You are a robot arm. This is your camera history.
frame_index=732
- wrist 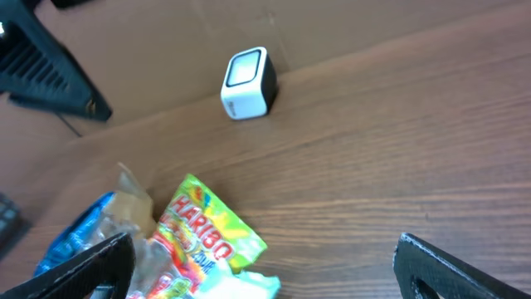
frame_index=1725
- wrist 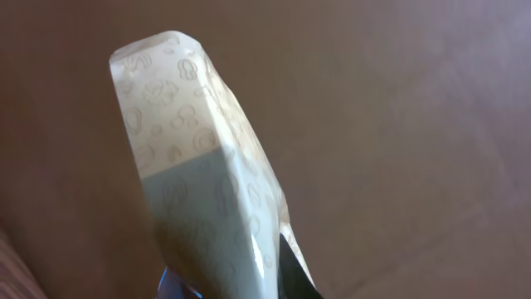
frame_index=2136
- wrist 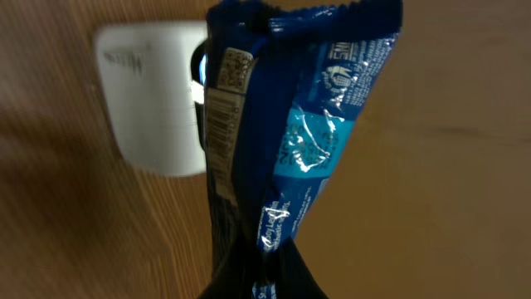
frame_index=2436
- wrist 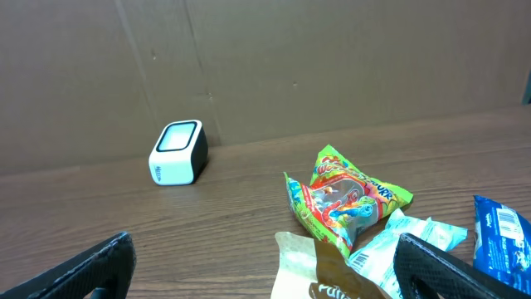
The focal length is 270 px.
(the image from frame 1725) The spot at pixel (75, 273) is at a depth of 274 millimetres.
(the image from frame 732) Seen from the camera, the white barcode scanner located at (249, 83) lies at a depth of 490 millimetres.
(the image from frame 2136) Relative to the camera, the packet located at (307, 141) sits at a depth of 74 millimetres.
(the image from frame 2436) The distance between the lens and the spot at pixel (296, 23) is 537 millimetres.
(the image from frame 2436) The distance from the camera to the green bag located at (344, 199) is 321 millimetres.
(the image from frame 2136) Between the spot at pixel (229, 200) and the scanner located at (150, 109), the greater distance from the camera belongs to the scanner located at (150, 109).
